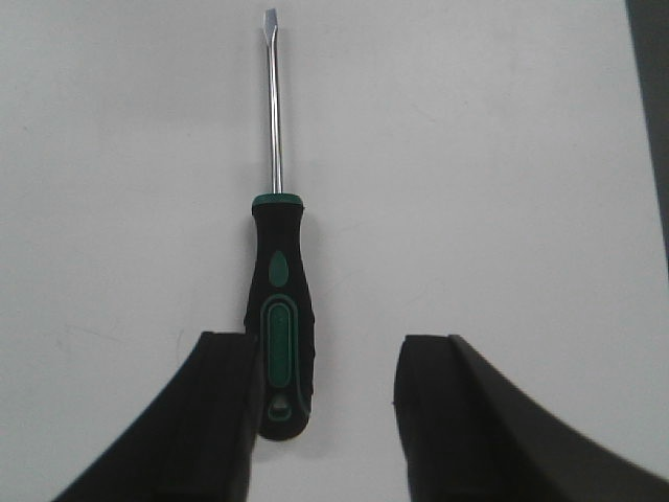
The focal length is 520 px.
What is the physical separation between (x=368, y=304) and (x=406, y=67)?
129 mm

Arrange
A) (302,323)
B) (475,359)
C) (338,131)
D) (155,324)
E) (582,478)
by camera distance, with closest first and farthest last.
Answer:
(582,478) → (475,359) → (302,323) → (155,324) → (338,131)

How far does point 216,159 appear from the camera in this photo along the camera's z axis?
26.6 centimetres

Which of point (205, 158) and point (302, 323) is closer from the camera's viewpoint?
point (302, 323)

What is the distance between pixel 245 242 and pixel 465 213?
11.4cm

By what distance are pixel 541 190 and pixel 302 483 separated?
189mm

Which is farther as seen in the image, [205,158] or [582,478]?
[205,158]

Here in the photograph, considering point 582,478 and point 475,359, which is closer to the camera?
point 582,478

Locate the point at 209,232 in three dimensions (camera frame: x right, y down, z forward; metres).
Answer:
(-0.063, 0.000, 0.260)

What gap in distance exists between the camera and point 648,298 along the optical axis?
27.0 centimetres

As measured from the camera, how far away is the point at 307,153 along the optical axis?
0.884ft

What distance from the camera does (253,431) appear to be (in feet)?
0.339

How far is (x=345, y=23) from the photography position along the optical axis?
0.929 ft

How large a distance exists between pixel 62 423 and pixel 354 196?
175mm

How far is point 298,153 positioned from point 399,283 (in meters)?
0.085

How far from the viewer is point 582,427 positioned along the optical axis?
10.21 inches

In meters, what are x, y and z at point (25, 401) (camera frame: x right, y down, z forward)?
(-0.143, 0.078, 0.241)

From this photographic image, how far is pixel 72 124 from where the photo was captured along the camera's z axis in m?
0.264

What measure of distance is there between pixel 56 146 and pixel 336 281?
0.509 feet

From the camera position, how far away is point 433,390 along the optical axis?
9.7 centimetres

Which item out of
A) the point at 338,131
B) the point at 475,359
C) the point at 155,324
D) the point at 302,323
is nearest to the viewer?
the point at 475,359

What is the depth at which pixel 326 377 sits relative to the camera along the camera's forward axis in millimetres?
253

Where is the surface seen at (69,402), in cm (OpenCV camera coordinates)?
(-12.3, 7.8, 24.3)
